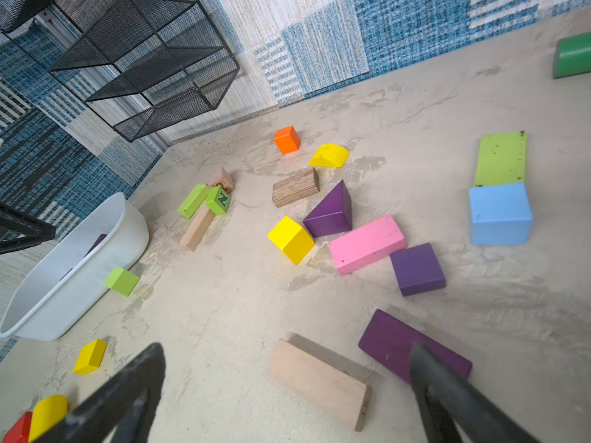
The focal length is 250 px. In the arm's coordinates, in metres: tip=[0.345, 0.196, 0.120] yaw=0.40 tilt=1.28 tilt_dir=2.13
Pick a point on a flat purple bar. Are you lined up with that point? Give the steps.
Flat purple bar: pixel (390, 341)
Spot straight below the gripper: (359, 408)
Error right in the image: about 0.028 m
Error up in the image: about 0.032 m
Image right, in the arm's axes = (cos(yaw), sin(yaw)) = (cos(0.40), sin(0.40)) = (0.921, 0.389)
Image up, in the arm's axes = (-sin(yaw), cos(yaw)) = (-0.389, 0.921)
Move = error right * image right + error up * image up = 0.028 * (0.921, 0.389) + 0.032 * (-0.389, 0.921) = (0.013, 0.040) m
New position = tip + move = (0.345, 0.196) + (0.013, 0.040) = (0.358, 0.236) m
Length of the move = sqrt(0.013^2 + 0.040^2) = 0.042 m
Lined up (within 0.02 m)? 0.042 >= 0.02, so no
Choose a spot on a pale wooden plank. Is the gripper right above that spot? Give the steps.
Pale wooden plank: pixel (321, 384)
Spot straight below the gripper: (359, 408)
Error right in the image: about -0.024 m
Error up in the image: about 0.015 m
Image right, in the arm's axes = (cos(yaw), sin(yaw)) = (cos(0.40), sin(0.40)) = (0.921, 0.389)
Image up, in the arm's axes = (-sin(yaw), cos(yaw)) = (-0.389, 0.921)
Move = error right * image right + error up * image up = -0.024 * (0.921, 0.389) + 0.015 * (-0.389, 0.921) = (-0.028, 0.004) m
New position = tip + move = (0.345, 0.196) + (-0.028, 0.004) = (0.317, 0.200) m
Length of the move = sqrt((-0.028)^2 + 0.004^2) = 0.028 m
Lined up (within 0.02 m)? 0.028 >= 0.02, so no
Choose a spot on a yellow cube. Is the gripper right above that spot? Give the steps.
Yellow cube: pixel (290, 240)
Spot straight below the gripper: (359, 408)
Error right in the image: about -0.037 m
Error up in the image: about 0.125 m
Image right, in the arm's axes = (cos(yaw), sin(yaw)) = (cos(0.40), sin(0.40)) = (0.921, 0.389)
Image up, in the arm's axes = (-sin(yaw), cos(yaw)) = (-0.389, 0.921)
Move = error right * image right + error up * image up = -0.037 * (0.921, 0.389) + 0.125 * (-0.389, 0.921) = (-0.083, 0.101) m
New position = tip + move = (0.345, 0.196) + (-0.083, 0.101) = (0.262, 0.297) m
Length of the move = sqrt((-0.083)^2 + 0.101^2) = 0.131 m
Lined up (within 0.02 m)? 0.131 >= 0.02, so no
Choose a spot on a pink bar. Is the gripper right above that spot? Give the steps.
Pink bar: pixel (366, 243)
Spot straight below the gripper: (359, 408)
Error right in the image: about 0.029 m
Error up in the image: about 0.107 m
Image right, in the arm's axes = (cos(yaw), sin(yaw)) = (cos(0.40), sin(0.40)) = (0.921, 0.389)
Image up, in the arm's axes = (-sin(yaw), cos(yaw)) = (-0.389, 0.921)
Move = error right * image right + error up * image up = 0.029 * (0.921, 0.389) + 0.107 * (-0.389, 0.921) = (-0.015, 0.110) m
New position = tip + move = (0.345, 0.196) + (-0.015, 0.110) = (0.330, 0.306) m
Length of the move = sqrt((-0.015)^2 + 0.110^2) = 0.111 m
Lined up (within 0.02 m)? 0.111 >= 0.02, so no
